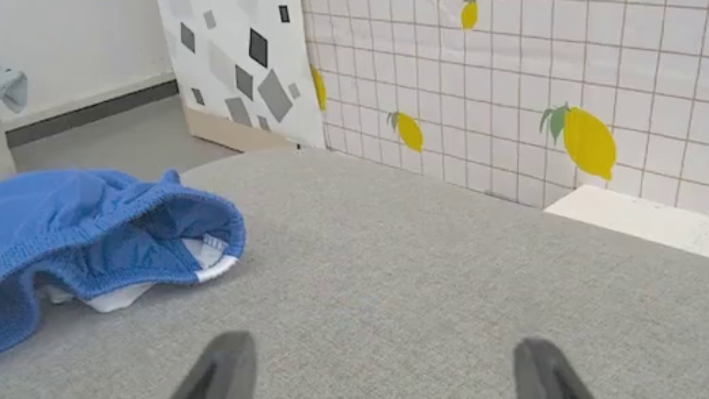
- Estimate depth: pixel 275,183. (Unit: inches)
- Estimated at 20 in.
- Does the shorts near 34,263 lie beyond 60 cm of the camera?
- no
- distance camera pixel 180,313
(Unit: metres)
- Roughly 0.35 m from the viewpoint.
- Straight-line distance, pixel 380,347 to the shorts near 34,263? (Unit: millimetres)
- Roughly 172 mm in a straight line.
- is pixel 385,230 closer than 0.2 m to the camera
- no
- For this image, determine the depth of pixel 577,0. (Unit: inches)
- 35 in or so.
